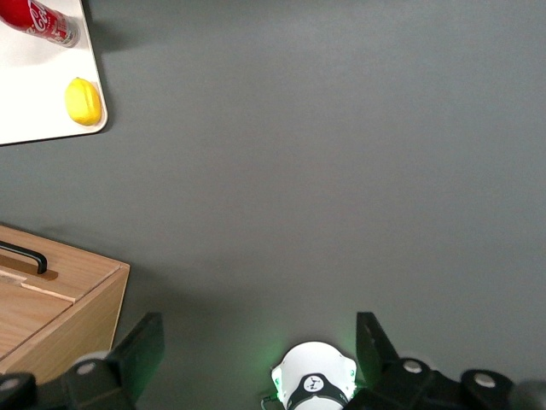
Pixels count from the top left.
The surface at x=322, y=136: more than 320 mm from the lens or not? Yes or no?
Yes.
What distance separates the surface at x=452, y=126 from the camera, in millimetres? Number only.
622
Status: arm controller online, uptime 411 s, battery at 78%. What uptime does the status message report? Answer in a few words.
411 s
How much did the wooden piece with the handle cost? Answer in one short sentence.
I can't tell its price from a photo.
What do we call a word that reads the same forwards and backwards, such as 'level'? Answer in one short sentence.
Such a word is called a palindrome.
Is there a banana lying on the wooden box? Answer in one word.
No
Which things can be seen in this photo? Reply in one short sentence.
A red can and a yellow object on a white tray, a wooden box with a black handle, a white rounded device and black gripper fingers are on or above a grey surface.
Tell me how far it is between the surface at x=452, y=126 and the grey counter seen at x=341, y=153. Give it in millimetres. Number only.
216
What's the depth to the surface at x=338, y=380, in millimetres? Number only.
666
